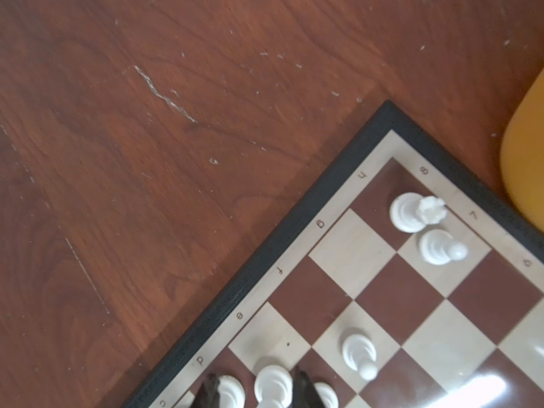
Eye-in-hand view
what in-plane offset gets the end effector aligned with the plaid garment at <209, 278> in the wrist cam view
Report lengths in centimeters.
Not in frame.
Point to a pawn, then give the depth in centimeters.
<438, 247>, 14.5 centimetres
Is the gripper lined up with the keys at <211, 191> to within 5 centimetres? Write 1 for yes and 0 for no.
No keys visible.
